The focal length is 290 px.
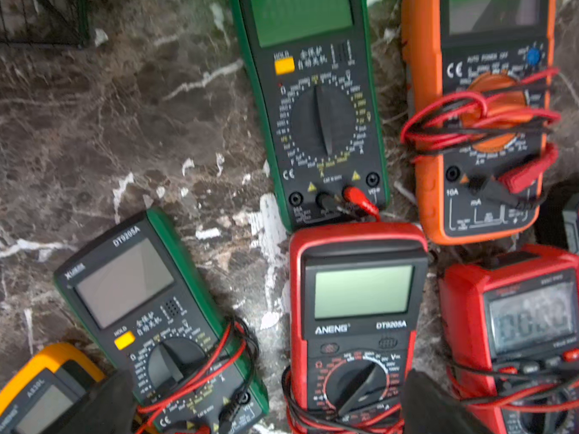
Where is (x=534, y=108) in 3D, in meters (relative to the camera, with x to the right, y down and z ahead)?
(0.140, -0.058, 0.178)

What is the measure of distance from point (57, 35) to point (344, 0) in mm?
197

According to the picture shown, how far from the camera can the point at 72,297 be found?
185 millimetres

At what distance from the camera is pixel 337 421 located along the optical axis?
209mm

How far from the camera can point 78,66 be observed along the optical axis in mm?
194

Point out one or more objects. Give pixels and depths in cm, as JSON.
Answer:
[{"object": "marble tabletop", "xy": [0, 147], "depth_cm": 19.2}, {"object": "yellow multimeter", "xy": [36, 402], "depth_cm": 18.3}]

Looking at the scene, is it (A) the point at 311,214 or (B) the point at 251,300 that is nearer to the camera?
(A) the point at 311,214

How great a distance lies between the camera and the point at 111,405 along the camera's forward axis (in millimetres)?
74

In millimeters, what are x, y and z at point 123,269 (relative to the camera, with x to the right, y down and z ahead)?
(-115, 34, 188)

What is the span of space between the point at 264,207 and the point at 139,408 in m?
0.162

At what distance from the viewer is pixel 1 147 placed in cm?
19.2

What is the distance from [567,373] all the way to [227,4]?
0.336 meters

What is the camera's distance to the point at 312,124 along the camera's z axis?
19.5 cm

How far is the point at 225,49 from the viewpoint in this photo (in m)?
0.207

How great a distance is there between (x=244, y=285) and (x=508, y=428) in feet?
0.702

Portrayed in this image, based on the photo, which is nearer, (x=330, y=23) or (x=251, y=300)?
(x=330, y=23)

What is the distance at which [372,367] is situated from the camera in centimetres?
20.2
